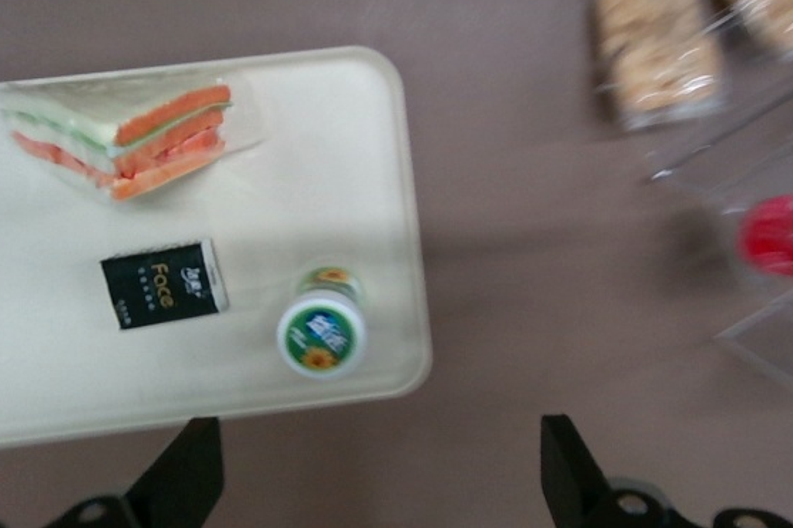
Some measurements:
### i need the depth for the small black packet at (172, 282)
382 mm.

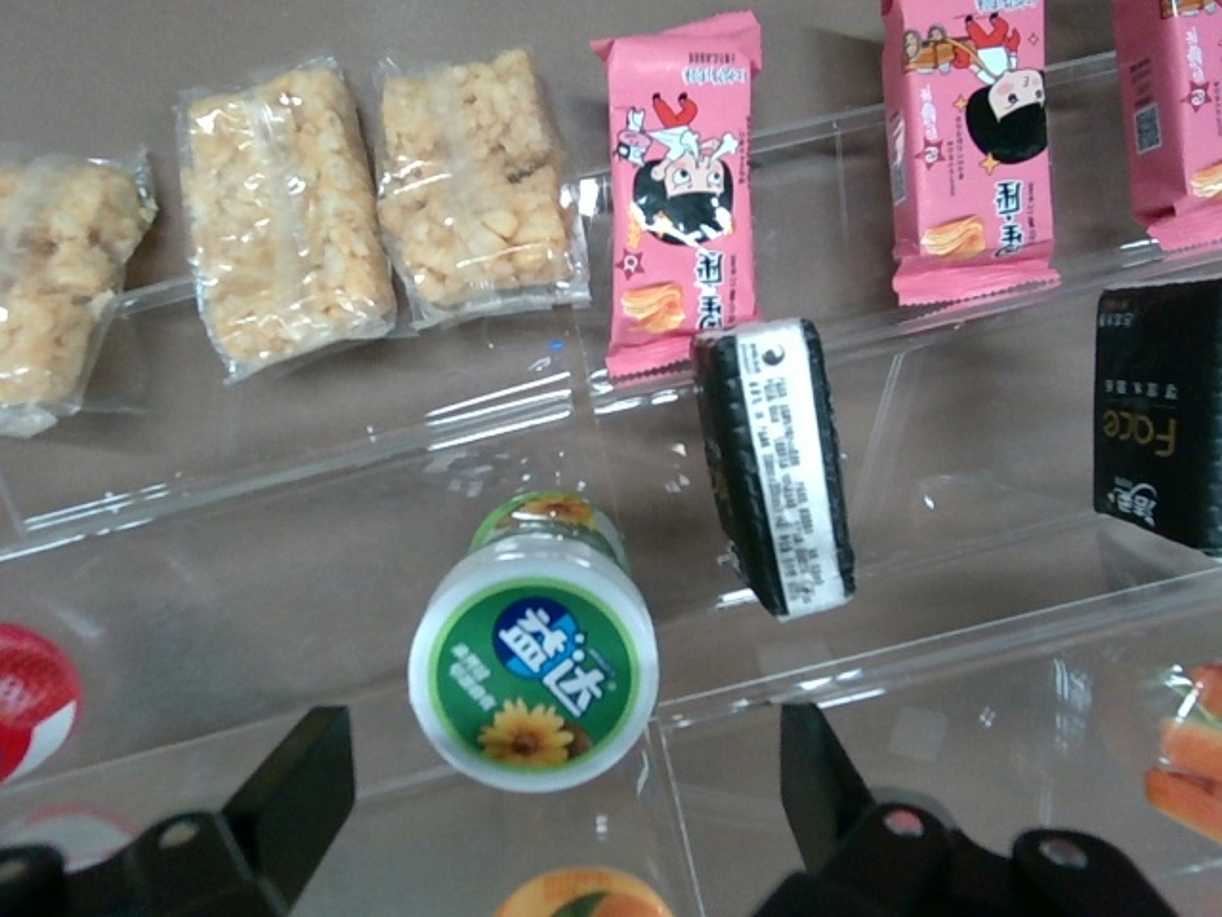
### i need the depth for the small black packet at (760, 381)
179 mm.

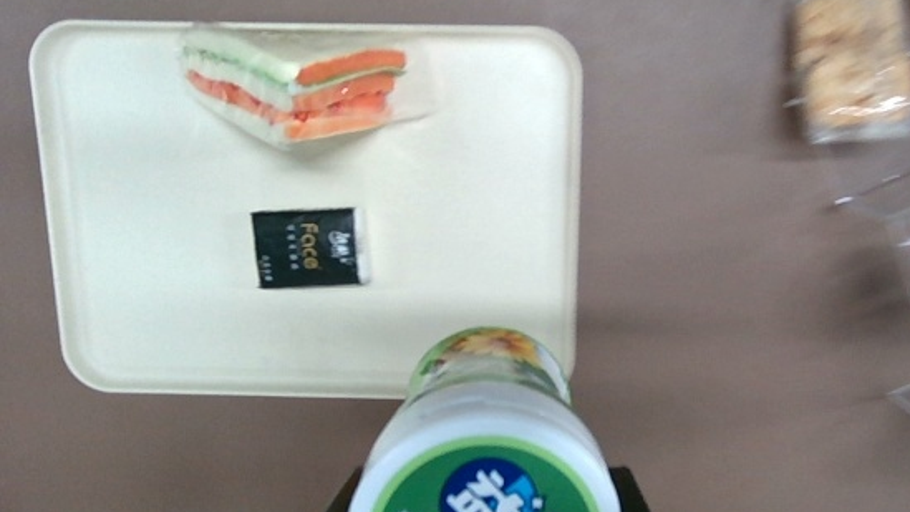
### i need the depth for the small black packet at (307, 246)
434 mm.

